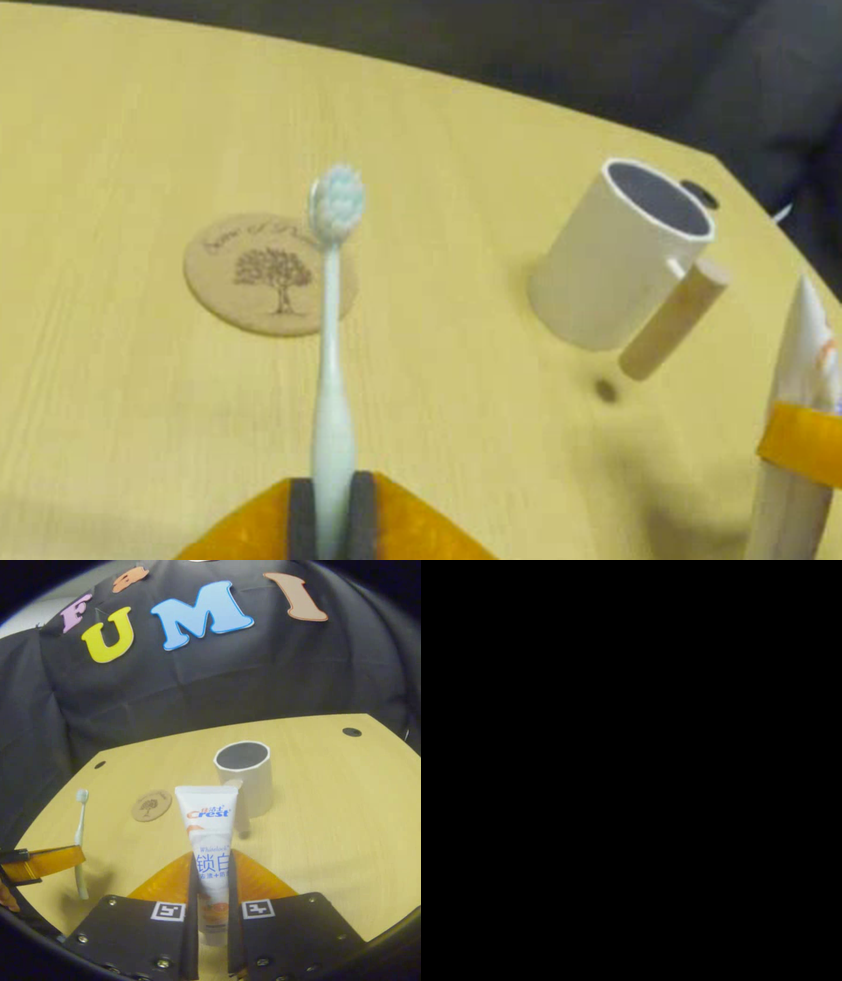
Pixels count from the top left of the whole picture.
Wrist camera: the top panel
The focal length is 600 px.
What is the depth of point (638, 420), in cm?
32.2
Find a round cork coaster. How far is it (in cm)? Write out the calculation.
Pixel: (263, 272)
Endpoints: (186, 274), (319, 274)
Apparent size = 319 - 186 = 133 px
Physical size ≈ 7.8 cm
Depth = focal length · physical size / apparent size = 600 · 7.8 / 133 = 35.2 cm
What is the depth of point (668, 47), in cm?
72.5
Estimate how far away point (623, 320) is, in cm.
34.4
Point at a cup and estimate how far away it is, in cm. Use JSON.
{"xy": [614, 252], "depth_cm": 32.5}
